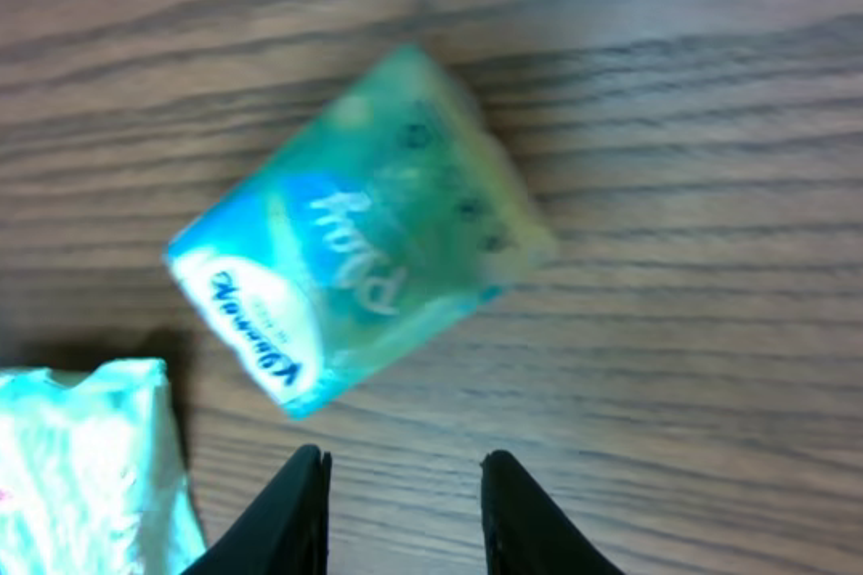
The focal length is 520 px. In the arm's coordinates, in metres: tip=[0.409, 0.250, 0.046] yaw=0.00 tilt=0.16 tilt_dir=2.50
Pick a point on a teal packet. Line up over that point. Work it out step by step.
Teal packet: at (380, 230)
Spot straight below the gripper: (445, 351)
Gap right in the image ≈ -0.011 m
Gap up in the image ≈ 0.040 m
Image right, in the arm's axes = (cos(yaw), sin(yaw)) = (cos(0.00), sin(0.00)) = (1.000, 0.000)
Image up, in the arm's axes = (-sin(yaw), cos(yaw)) = (0.000, 1.000)
Move = gap right × image right + gap up × image up = -0.011 × (1.000, 0.000) + 0.040 × (0.000, 1.000) = (-0.011, 0.040) m
Goal = tip + move = (0.409, 0.250) + (-0.011, 0.040) = (0.398, 0.290) m
Distance to move = √((-0.011)² + 0.040²) = 0.041 m
Lined up before moving (within 0.02 m)? 0.041 ≥ 0.02, so no
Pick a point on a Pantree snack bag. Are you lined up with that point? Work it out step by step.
Pantree snack bag: at (48, 445)
Spot straight below the gripper: (445, 351)
Gap right in the image ≈ -0.102 m
Gap up in the image ≈ -0.021 m
Image right, in the arm's axes = (cos(yaw), sin(yaw)) = (cos(0.00), sin(0.00)) = (1.000, 0.000)
Image up, in the arm's axes = (-sin(yaw), cos(yaw)) = (0.000, 1.000)
Move = gap right × image right + gap up × image up = -0.102 × (1.000, 0.000) + (-0.021) × (0.000, 1.000) = (-0.102, -0.021) m
Goal = tip + move = (0.409, 0.250) + (-0.102, -0.021) = (0.307, 0.229) m
Distance to move = √((-0.102)² + (-0.021)²) = 0.104 m
Lined up (within 0.02 m)? 0.104 ≥ 0.02, so no
